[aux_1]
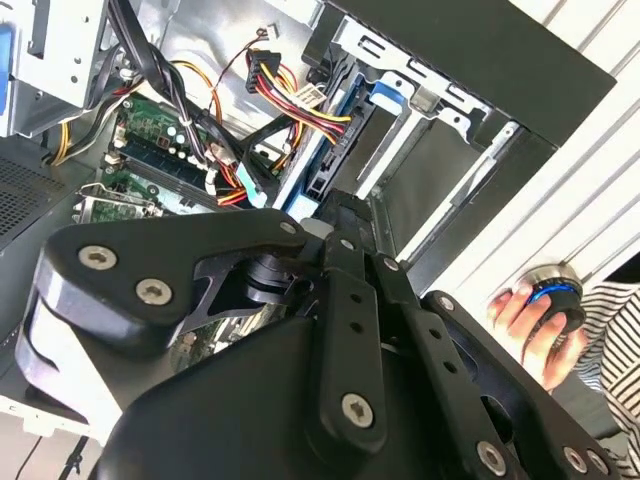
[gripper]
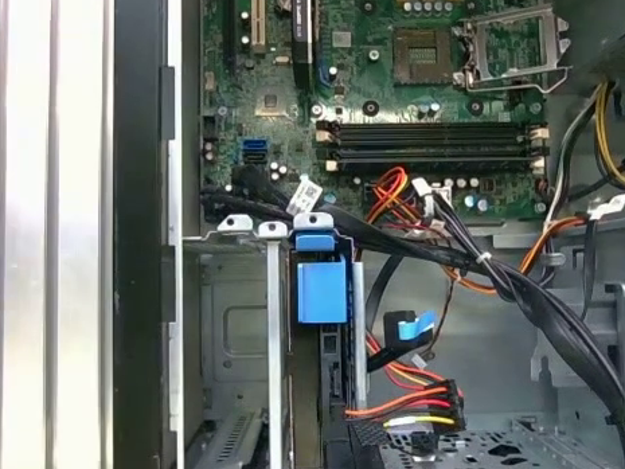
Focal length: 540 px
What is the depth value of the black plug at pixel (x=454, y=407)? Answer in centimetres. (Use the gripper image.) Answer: 25.0 centimeters
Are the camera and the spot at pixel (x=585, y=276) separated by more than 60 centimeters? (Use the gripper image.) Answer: No
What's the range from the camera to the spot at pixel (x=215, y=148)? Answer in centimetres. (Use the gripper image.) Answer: 37.5 centimeters
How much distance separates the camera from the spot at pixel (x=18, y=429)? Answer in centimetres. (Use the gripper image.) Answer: 38.1 centimeters
